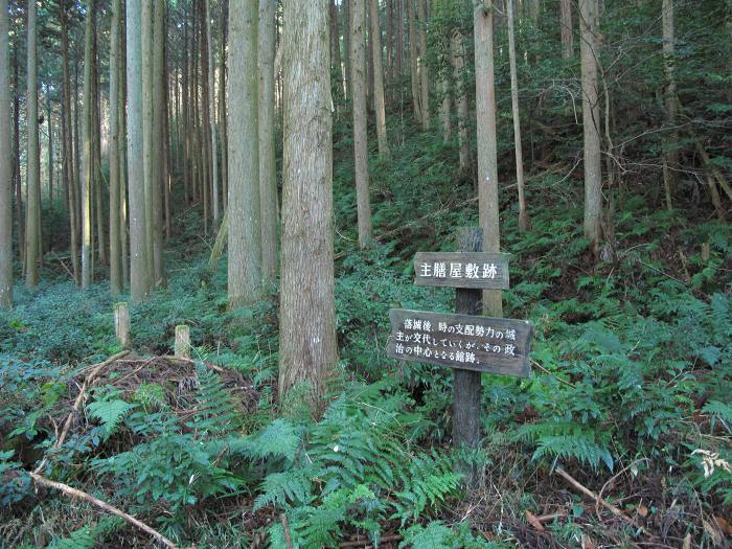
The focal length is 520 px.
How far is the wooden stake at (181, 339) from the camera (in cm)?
597.7
